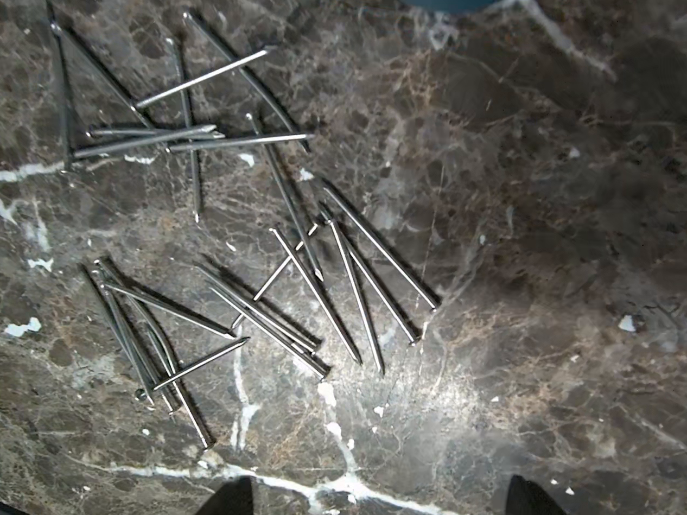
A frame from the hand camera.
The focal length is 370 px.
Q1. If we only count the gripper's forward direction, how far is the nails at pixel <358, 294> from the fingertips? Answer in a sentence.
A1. The forward distance from the fingertips along the tool axis to the nails at pixel <358, 294> is 3 inches.

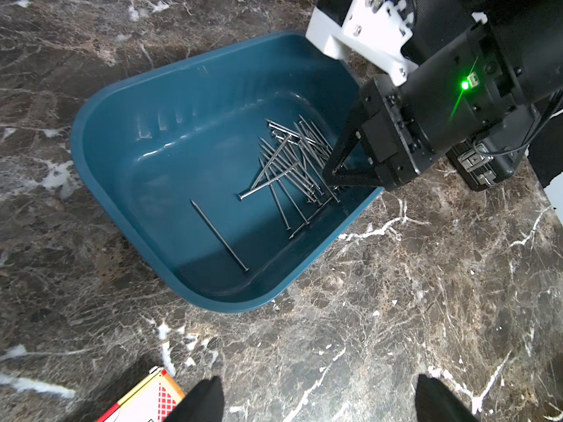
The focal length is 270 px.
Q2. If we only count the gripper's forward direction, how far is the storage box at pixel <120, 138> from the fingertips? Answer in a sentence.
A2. The forward distance from the fingertips along the tool axis to the storage box at pixel <120, 138> is 6 inches.

